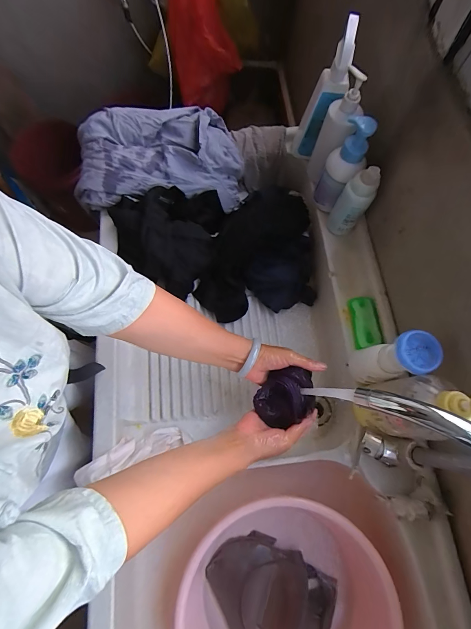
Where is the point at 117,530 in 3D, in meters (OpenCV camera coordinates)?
(-0.121, 0.222, 0.318)

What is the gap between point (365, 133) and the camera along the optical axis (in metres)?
0.54

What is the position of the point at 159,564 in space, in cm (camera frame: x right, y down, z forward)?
(-15.4, 51.0, 63.4)

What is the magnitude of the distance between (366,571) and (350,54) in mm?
928

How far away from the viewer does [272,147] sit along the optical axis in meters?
0.76

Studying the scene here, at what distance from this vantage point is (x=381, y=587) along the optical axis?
51.8 centimetres

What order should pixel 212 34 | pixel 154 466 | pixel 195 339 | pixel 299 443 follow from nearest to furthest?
pixel 154 466, pixel 195 339, pixel 299 443, pixel 212 34

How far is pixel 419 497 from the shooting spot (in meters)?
0.50

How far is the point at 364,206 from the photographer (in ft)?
1.94

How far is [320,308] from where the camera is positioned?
2.409 ft

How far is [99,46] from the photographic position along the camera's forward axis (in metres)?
1.18

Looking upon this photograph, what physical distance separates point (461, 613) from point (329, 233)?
700mm

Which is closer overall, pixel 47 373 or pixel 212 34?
pixel 47 373

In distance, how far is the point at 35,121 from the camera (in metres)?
1.37

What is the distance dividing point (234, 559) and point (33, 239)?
669mm

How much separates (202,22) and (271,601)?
5.157 ft

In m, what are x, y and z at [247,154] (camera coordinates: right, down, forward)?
(0.030, -0.387, 0.751)

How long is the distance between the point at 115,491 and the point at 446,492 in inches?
20.08

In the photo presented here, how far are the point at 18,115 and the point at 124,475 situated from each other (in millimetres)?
1658

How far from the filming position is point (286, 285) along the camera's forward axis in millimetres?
682

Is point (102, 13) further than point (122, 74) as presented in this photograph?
No

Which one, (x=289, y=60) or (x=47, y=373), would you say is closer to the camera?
(x=47, y=373)

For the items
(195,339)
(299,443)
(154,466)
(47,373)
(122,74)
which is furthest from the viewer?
(122,74)
